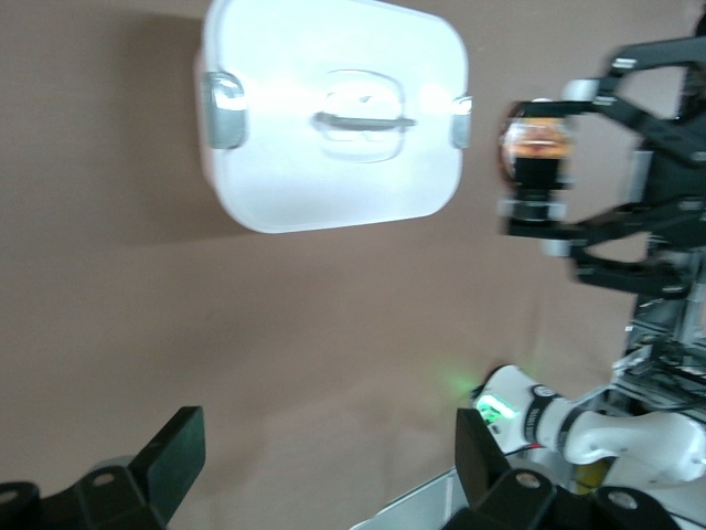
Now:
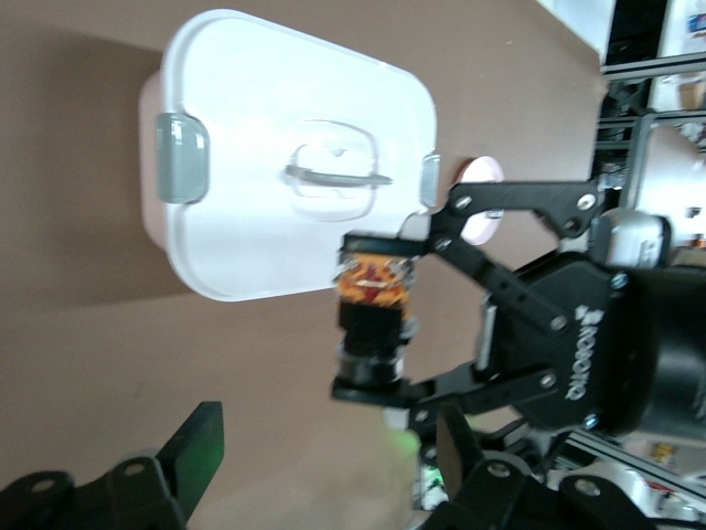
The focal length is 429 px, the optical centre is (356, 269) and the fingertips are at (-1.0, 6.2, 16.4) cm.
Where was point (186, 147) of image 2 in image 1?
[225, 100]
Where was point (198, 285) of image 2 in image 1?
[246, 219]
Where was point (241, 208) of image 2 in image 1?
[276, 151]
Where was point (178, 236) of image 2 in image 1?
[224, 177]
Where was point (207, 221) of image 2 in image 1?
[248, 163]
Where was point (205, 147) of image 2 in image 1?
[241, 99]
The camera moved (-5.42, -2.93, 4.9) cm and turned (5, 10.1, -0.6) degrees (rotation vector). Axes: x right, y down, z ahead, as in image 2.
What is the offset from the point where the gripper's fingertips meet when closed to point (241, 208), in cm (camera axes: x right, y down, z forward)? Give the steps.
Match in image 1: (276, 151)
Lens distortion: small
Without the rotation = (276, 151) rotated by (-5, -10.1, 0.6) degrees = (198, 184)
Shift in x = 198 - 241 = -43 px
Pixels from centre = 198 - 356 = -158 px
Depth = (focal length * move right - pixels from centre * move ahead) / shift = (429 * (-5.42) - (-158) * 4.9) / (-43) = (-2325.18 - (-774.2)) / (-43) = -1550.98 / (-43) = 36.1 cm
Right of the camera = (x - centre x) * depth / focal length = (241 - 356) * 36.1 / 429 = -9.7 cm
Down from the camera = (y - centre y) * depth / focal length = (208 - 269) * 36.1 / 429 = -5.1 cm
From the fingertips = (right, down, depth) - fingertips = (-9.7, -5.1, 36.1) - (-1.0, 6.2, 16.4) = (-8.7, -11.3, 19.7) cm
Between the fingers? no
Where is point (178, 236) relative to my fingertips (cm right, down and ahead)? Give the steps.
Match in image 1: (224, 177)
Lens distortion: small
Without the rotation = (224, 177) rotated by (-5, -10.1, 0.6) degrees = (139, 208)
Shift in x = 139 - 178 = -39 px
Pixels from centre = 139 - 356 = -217 px
Depth = (focal length * move right - pixels from centre * move ahead) / shift = (429 * (-5.42) - (-217) * 4.9) / (-39) = (-2325.18 - (-1063.3)) / (-39) = -1261.88 / (-39) = 32.4 cm
Right of the camera = (x - centre x) * depth / focal length = (178 - 356) * 32.4 / 429 = -13.4 cm
Down from the camera = (y - centre y) * depth / focal length = (236 - 269) * 32.4 / 429 = -2.5 cm
From the fingertips = (right, down, depth) - fingertips = (-13.4, -2.5, 32.4) - (-1.0, 6.2, 16.4) = (-12.4, -8.7, 16.0) cm
Between the fingers? no
